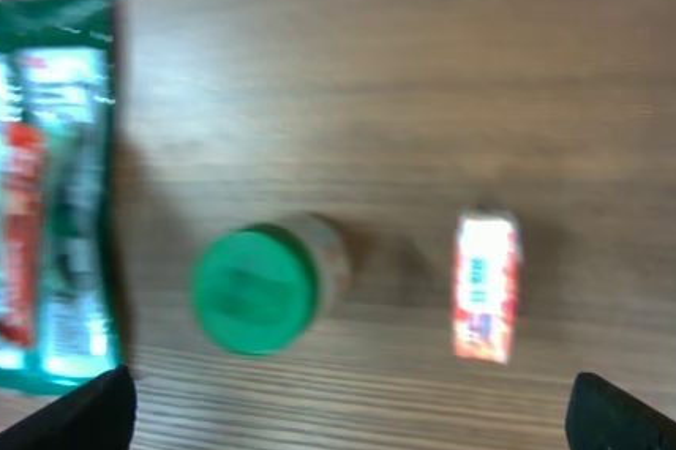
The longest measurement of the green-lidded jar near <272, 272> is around 0.09 meters.
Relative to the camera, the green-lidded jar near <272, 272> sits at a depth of 0.25 meters.
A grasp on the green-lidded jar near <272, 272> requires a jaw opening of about 0.06 meters.
